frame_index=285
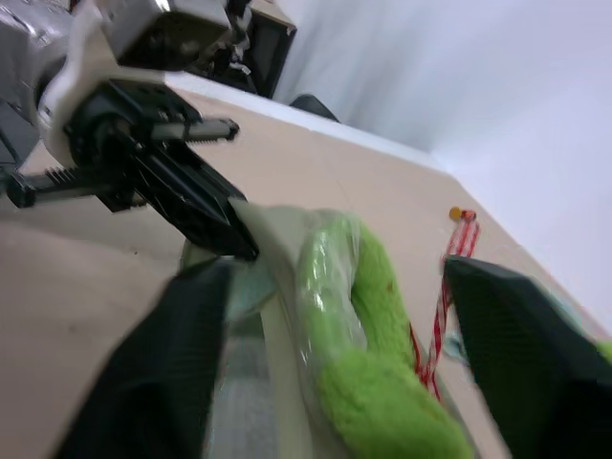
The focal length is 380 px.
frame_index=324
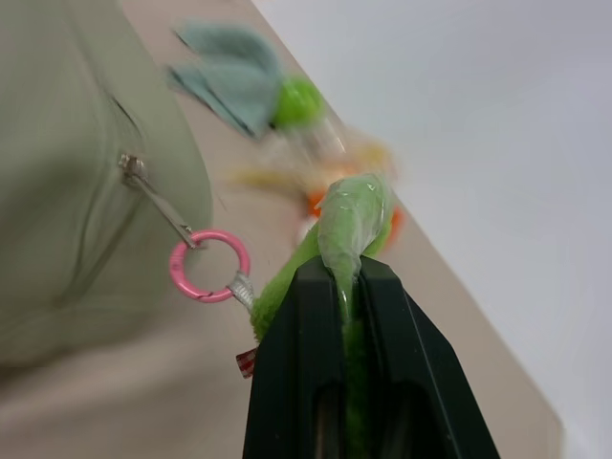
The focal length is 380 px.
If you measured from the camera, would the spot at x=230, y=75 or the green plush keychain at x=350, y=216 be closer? The green plush keychain at x=350, y=216.
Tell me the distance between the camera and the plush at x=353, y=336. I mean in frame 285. About 93 millimetres.
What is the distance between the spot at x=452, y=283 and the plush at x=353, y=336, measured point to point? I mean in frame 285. About 30 millimetres.
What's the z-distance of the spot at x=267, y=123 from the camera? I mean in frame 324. About 481 millimetres.
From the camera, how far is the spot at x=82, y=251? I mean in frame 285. About 281 millimetres.
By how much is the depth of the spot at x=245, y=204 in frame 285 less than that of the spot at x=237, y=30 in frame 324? 339 millimetres.
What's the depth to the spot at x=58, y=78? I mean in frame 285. About 166 millimetres.
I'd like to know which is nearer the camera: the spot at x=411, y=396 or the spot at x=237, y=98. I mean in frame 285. The spot at x=411, y=396.
